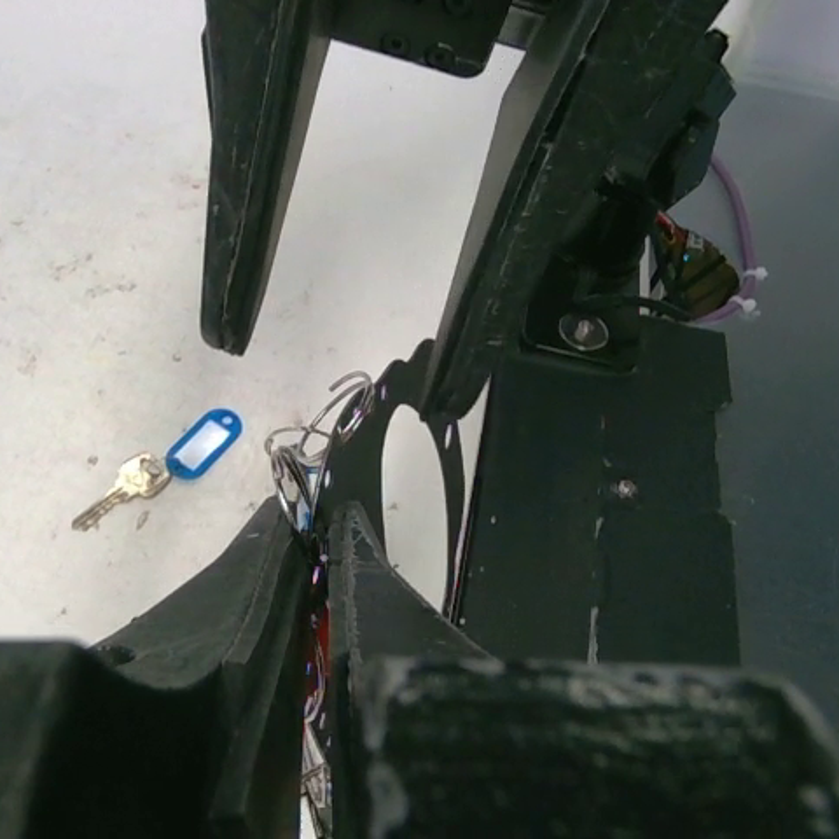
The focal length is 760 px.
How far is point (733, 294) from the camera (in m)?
0.490
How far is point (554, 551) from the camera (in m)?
0.377
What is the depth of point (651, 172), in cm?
39.0
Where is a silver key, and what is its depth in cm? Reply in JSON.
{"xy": [144, 476], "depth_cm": 38.4}
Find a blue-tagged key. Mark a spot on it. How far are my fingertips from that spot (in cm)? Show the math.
Where the fingertips would meet: pixel (317, 515), depth: about 14.9 cm
Blue-tagged key: pixel (215, 429), depth: about 40.2 cm
Ahead = object depth - fingertip depth = 40.2 - 14.9 = 25.3 cm
Right of the fingertips: about -6.3 cm
Down from the fingertips: about -1.7 cm
Straight-line distance = sqrt(ahead^2 + right^2 + down^2) = sqrt(25.3^2 + (-6.3)^2 + (-1.7)^2) = 26.1 cm
